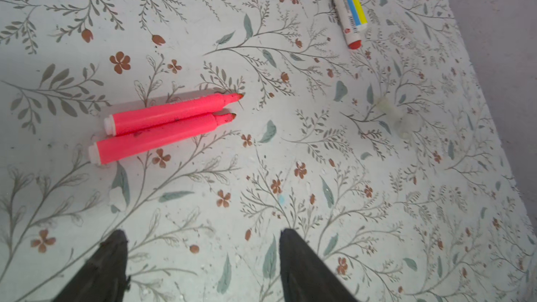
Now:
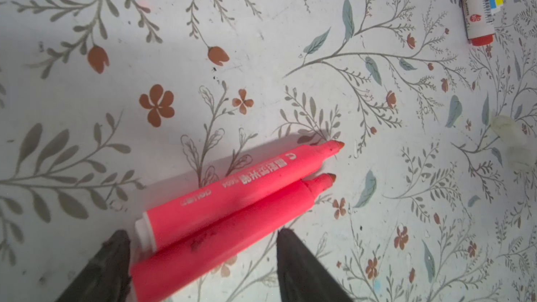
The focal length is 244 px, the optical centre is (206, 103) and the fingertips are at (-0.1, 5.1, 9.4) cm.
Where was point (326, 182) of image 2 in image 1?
[227, 116]
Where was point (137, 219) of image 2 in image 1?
[105, 117]
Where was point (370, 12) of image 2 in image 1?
[265, 24]
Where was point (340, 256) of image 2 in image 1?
[248, 172]
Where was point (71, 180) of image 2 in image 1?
[68, 95]
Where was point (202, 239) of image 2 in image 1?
[142, 132]
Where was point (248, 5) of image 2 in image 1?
[178, 14]
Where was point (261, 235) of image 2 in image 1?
[181, 138]
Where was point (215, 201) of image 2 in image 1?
[152, 112]
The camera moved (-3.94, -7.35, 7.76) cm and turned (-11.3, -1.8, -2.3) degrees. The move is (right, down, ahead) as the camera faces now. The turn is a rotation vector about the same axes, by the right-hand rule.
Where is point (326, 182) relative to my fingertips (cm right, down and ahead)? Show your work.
Same point in image 1: (227, 116)
Lens distortion: small
With the camera's turn undone = (227, 116) rotated by (11.3, 1.8, 2.3) degrees = (235, 69)
Disparity in y = 69 − 182 = -113 px
Pixels from centre = 69 − 103 = -34 px
Depth = (focal length × move down − pixels from centre × move ahead) ÷ disparity = (244 × (-7.35) − (-34) × 7.76) ÷ (-113) = (-1793.4 − (-263.84)) ÷ (-113) = -1529.56 ÷ (-113) = 13.5 cm
Right of the camera ≈ 6.7 cm
Down from the camera ≈ 4.1 cm
Offset = (right, down, depth) − fingertips = (6.7, 4.1, 13.5) − (-0.1, 5.1, 9.4) = (6.8, -1.0, 4.1) cm
Is that point where the fingertips would close? no
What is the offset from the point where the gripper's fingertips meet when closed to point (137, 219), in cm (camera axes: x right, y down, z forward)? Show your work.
Same point in image 1: (105, 117)
Lens distortion: small
With the camera's turn undone = (105, 117) rotated by (11.3, 1.8, 2.3) degrees = (113, 65)
Disparity in y = 65 − 219 = -154 px
Pixels from centre = 65 − 103 = -38 px
Depth = (focal length × move down − pixels from centre × move ahead) ÷ disparity = (244 × (-7.35) − (-38) × 7.76) ÷ (-154) = (-1793.4 − (-294.88)) ÷ (-154) = -1498.52 ÷ (-154) = 9.7 cm
Right of the camera ≈ -2.7 cm
Down from the camera ≈ 4.3 cm
Offset = (right, down, depth) − fingertips = (-2.7, 4.3, 9.7) − (-0.1, 5.1, 9.4) = (-2.6, -0.8, 0.3) cm
Is that point where the fingertips would close? maybe
